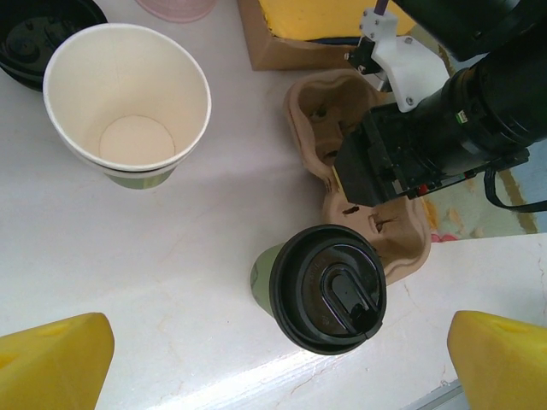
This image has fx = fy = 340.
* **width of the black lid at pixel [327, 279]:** 81 mm
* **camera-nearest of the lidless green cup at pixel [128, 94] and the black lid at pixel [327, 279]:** the black lid
